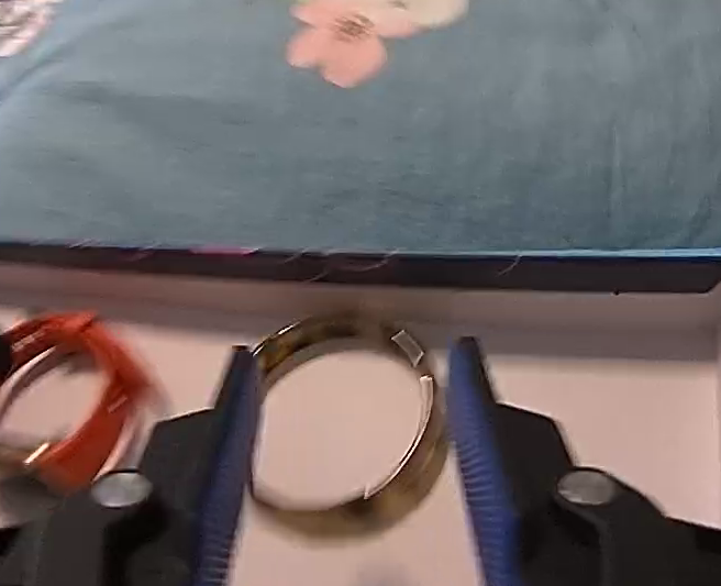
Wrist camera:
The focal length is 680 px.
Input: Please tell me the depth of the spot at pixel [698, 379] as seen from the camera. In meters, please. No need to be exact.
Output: The depth is 0.16 m.
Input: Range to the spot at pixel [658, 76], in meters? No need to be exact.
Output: Maybe 0.31 m.
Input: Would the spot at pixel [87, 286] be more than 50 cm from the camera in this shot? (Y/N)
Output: N
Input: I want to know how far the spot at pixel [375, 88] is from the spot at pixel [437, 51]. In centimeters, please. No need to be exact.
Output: I'd say 4 cm.
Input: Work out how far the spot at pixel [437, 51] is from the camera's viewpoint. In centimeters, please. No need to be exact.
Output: 36 cm.
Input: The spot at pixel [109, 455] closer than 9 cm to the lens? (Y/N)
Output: N
